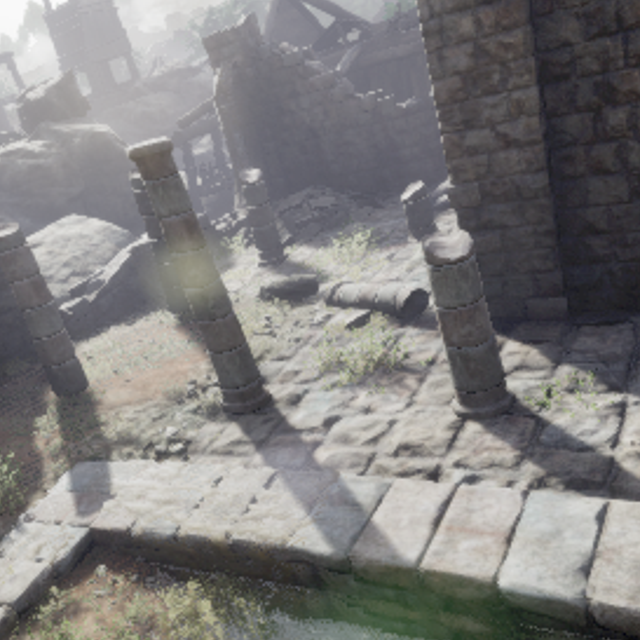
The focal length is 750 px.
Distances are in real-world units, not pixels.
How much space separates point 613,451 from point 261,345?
6415 mm

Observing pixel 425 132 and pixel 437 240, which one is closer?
pixel 437 240

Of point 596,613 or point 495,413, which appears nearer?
point 596,613

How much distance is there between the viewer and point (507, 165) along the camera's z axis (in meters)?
10.4

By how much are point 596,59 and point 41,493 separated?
350 inches

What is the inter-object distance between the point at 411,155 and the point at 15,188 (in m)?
13.2

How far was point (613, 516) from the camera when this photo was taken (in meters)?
6.51

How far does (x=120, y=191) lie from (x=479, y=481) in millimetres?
21106

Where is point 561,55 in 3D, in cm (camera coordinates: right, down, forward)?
(291, -324, 988)

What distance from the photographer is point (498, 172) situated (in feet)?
34.5

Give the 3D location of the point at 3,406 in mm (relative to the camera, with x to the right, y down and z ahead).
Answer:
(-5358, 1476, 12030)

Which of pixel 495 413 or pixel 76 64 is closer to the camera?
pixel 495 413

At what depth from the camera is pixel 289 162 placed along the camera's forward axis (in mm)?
23009

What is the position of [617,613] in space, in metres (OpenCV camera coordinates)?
(2.14, 2.16, 5.66)

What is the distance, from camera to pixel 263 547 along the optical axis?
23.6 ft

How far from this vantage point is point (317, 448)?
30.6 feet

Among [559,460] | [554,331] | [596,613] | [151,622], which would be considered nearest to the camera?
[596,613]

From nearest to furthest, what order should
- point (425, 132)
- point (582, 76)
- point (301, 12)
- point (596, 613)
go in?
point (596, 613)
point (582, 76)
point (425, 132)
point (301, 12)

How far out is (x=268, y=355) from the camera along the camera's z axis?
12.6m

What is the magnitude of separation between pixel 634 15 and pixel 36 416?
9.87m

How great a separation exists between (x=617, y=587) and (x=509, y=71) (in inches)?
257

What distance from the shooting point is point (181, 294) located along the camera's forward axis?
49.7 ft

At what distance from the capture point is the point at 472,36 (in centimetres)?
986
